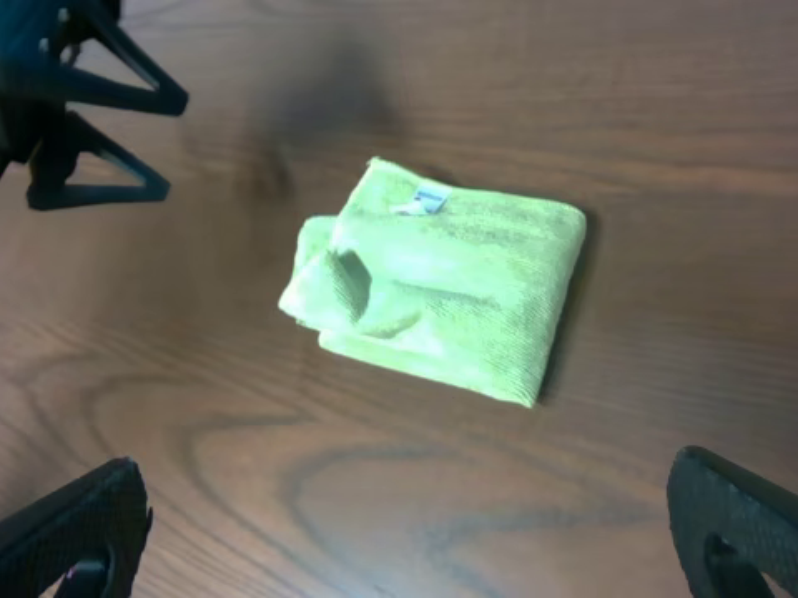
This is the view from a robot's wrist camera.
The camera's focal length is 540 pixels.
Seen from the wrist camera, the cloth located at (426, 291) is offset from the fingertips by 1.6 centimeters right.
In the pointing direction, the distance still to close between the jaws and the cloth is 19.3 centimeters.
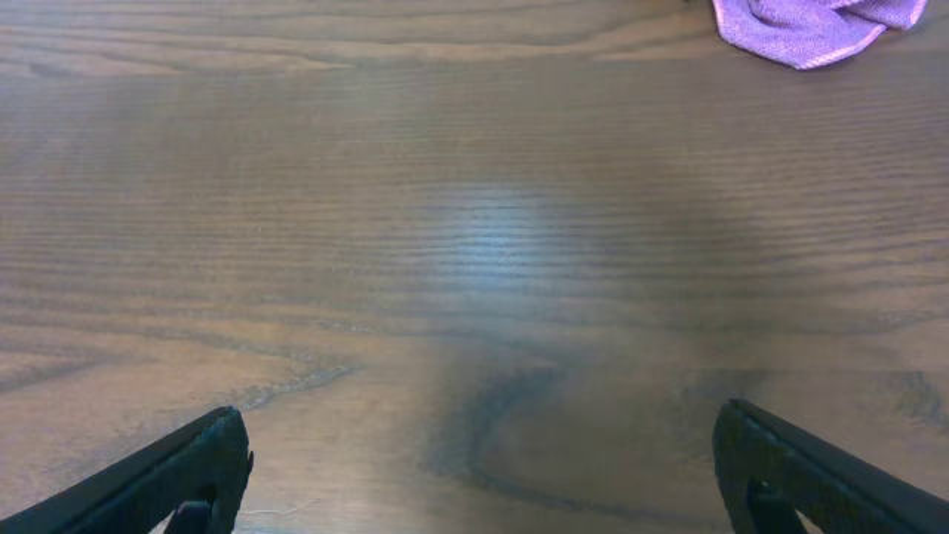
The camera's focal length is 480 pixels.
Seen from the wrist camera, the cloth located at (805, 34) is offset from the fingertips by 17.4 centimeters right.
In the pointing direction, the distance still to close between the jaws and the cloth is 20.6 centimeters.
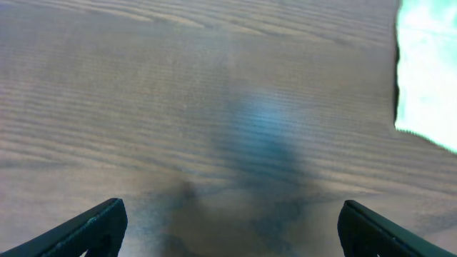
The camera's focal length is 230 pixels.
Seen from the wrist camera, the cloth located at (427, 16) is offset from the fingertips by 27.5 centimeters right.
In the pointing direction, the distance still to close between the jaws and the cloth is 28.7 centimeters.
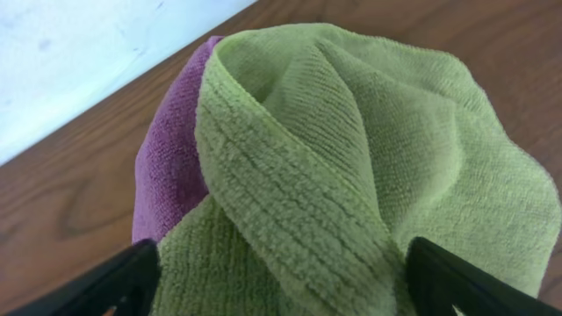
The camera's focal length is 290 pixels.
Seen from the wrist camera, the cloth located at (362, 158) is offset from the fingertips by 2.9 centimeters right.
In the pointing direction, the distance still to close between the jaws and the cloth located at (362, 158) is 1.8 centimeters.
